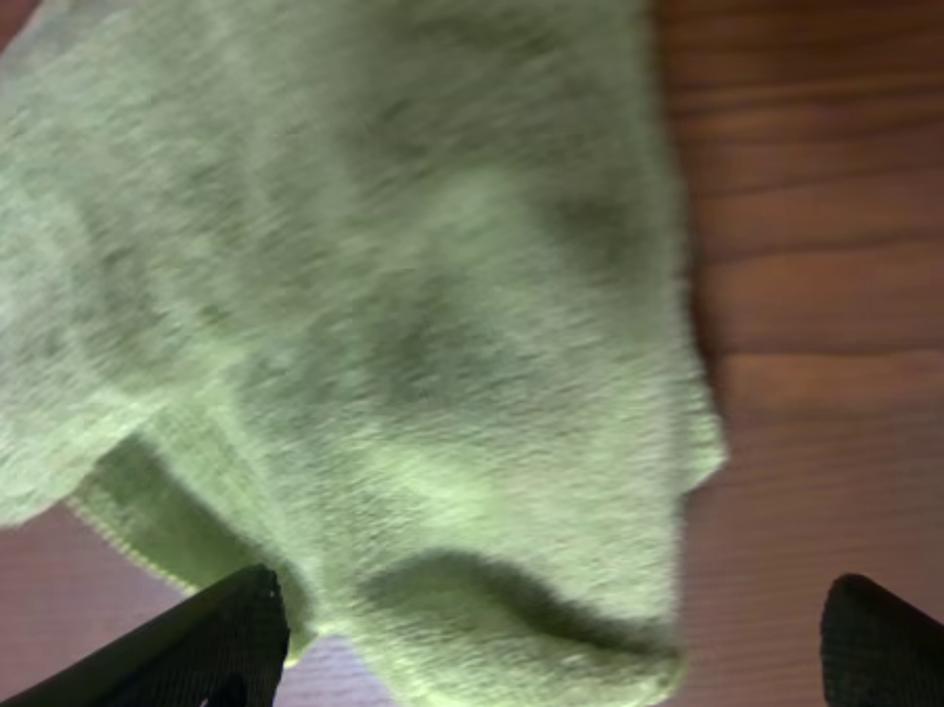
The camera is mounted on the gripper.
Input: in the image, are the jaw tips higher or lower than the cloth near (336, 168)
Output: lower
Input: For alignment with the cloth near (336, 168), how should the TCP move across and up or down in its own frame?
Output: 3.3cm left and 5.6cm up
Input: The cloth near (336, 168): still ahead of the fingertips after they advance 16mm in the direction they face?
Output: yep
